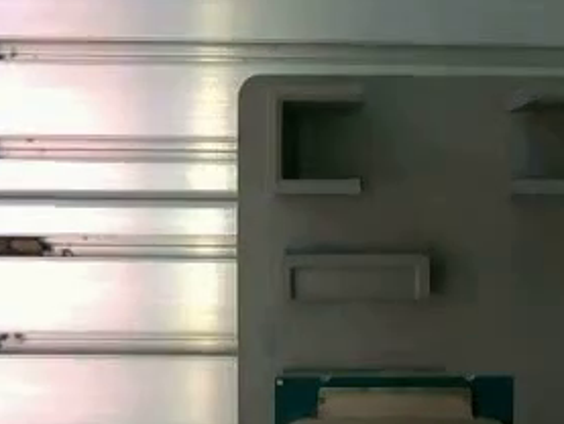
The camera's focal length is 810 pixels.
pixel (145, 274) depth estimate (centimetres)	33.5
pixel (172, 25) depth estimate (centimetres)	33.1
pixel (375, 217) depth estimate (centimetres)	32.2
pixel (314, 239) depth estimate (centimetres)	32.3
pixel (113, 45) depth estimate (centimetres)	33.3
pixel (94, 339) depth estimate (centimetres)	33.8
